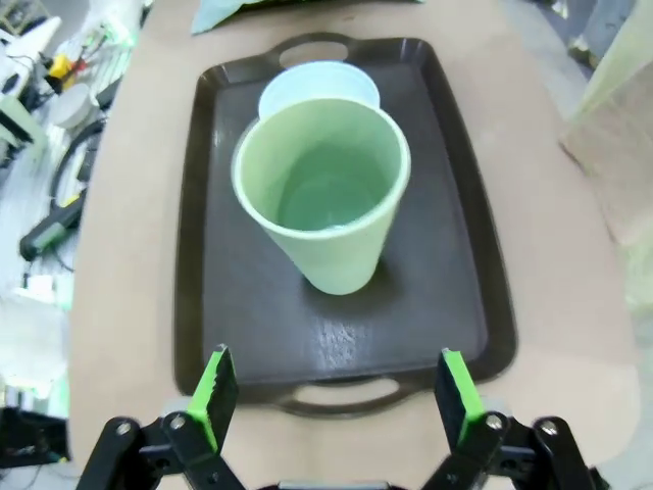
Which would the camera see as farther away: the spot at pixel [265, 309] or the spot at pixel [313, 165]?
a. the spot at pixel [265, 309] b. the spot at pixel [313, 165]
a
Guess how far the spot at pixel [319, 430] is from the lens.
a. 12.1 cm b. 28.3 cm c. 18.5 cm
b
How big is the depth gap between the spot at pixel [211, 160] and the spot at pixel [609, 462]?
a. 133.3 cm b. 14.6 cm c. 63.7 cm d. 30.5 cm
b
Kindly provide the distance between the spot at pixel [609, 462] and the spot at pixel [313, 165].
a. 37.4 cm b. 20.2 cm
a
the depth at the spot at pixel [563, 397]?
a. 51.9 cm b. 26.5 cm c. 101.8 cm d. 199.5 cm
b
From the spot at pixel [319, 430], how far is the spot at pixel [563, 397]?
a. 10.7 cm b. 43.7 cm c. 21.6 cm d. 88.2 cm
c
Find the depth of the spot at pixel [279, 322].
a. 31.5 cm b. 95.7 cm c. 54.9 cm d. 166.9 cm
a
